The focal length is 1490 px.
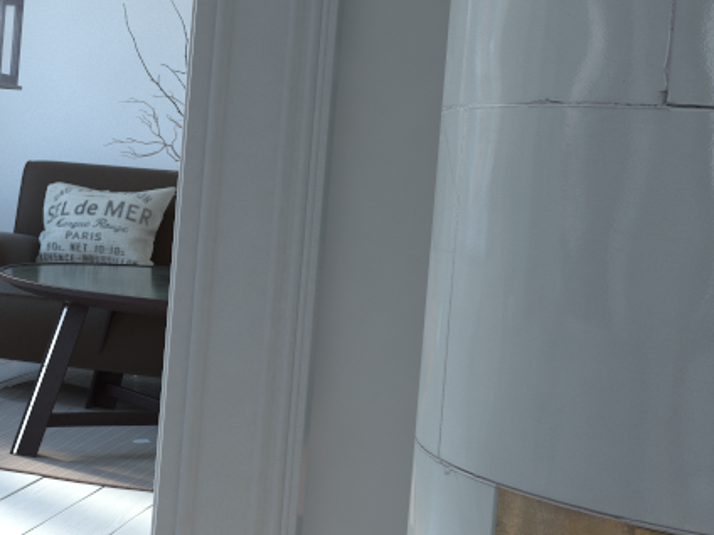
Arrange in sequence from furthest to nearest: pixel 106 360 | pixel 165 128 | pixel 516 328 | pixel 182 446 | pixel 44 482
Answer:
pixel 165 128 > pixel 106 360 > pixel 44 482 > pixel 182 446 > pixel 516 328

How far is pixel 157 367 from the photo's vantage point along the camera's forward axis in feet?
16.2

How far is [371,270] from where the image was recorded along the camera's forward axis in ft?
5.91

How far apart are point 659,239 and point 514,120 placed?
0.17m

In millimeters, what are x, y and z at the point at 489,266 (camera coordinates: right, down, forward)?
(110, -1, 1286)

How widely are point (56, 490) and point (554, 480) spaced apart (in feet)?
9.24

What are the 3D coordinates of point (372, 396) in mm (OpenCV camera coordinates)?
(18, 153, 1807)

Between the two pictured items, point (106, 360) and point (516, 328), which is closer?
point (516, 328)

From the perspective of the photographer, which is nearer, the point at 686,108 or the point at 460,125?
the point at 686,108

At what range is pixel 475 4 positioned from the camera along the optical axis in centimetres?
133

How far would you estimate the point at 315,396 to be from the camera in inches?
71.6

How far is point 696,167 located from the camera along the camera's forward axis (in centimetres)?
114

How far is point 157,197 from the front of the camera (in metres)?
5.56

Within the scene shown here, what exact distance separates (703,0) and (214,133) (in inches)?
29.7

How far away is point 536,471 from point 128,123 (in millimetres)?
4883

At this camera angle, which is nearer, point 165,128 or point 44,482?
point 44,482

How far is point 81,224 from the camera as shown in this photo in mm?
5485

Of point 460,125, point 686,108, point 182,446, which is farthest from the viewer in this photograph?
point 182,446

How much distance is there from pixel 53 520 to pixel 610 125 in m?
2.61

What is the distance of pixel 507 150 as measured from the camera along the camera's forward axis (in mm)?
1269

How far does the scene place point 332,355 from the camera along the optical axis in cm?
181

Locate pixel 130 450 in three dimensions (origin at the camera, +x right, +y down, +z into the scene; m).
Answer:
(-0.67, 0.55, 4.44)

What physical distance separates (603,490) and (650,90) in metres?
0.31
